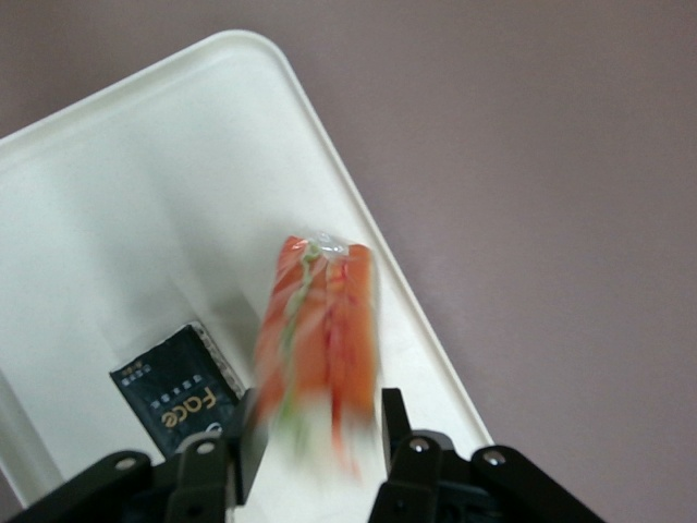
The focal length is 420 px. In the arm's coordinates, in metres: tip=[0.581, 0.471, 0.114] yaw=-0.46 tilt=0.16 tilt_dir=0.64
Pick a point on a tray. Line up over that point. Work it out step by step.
Tray: pixel (154, 198)
Spot straight below the gripper: (327, 406)
Offset right in the picture ≈ -0.108 m
Offset up in the picture ≈ 0.097 m
Picture right, in the arm's axes = (cos(yaw), sin(yaw)) = (cos(-0.46), sin(-0.46)) = (0.896, -0.444)
Picture up, in the arm's axes = (-sin(yaw), cos(yaw)) = (0.444, 0.896)
Move = offset right * picture right + offset up * picture up = -0.108 * (0.896, -0.444) + 0.097 * (0.444, 0.896) = (-0.054, 0.135) m
New position = tip + move = (0.581, 0.471) + (-0.054, 0.135) = (0.527, 0.606) m
Distance to move = sqrt((-0.054)^2 + 0.135^2) = 0.145 m
Lined up already (within 0.02 m)? 0.145 >= 0.02, so no
